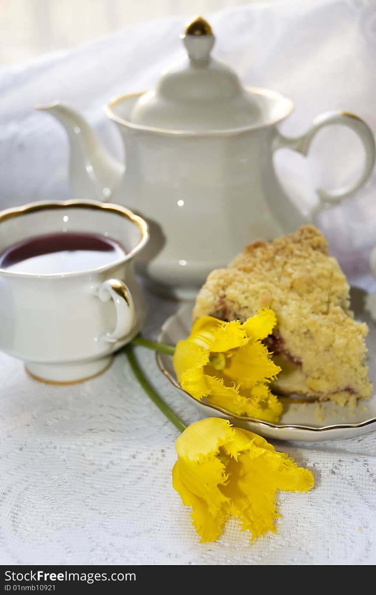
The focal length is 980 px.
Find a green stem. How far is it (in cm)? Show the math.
Location: (151, 389)
Endpoints: (126, 346), (180, 431)
Size in pixels = √((180 - 126)² + (431 - 346)²) = 101 px
Actual size ≈ 5.6 cm
Distance from the camera = focal length · actual size / size in pixels = 980 · 5.6 / 101 = 54.3 cm
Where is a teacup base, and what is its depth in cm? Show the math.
Location: (68, 370)
Endpoints: (28, 374), (109, 367)
Size in pixels = √((109 - 28)² + (374 - 367)²) = 81 px
Actual size ≈ 4.7 cm
Distance from the camera = focal length · actual size / size in pixels = 980 · 4.7 / 81 = 56.9 cm
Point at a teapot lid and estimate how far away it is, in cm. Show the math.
Location: (198, 92)
Endpoints: (139, 98), (260, 95)
Size in pixels = √((260 - 139)² + (98 - 95)²) = 121 px
Actual size ≈ 7.5 cm
Distance from the camera = focal length · actual size / size in pixels = 980 · 7.5 / 121 = 60.7 cm
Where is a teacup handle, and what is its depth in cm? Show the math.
Location: (121, 307)
Endpoints: (114, 279), (122, 337)
Size in pixels = √((122 - 114)² + (337 - 279)²) = 59 px
Actual size ≈ 3.2 cm
Distance from the camera = focal length · actual size / size in pixels = 980 · 3.2 / 59 = 53.2 cm
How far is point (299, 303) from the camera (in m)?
0.535
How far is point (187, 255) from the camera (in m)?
0.608
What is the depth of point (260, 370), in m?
0.508
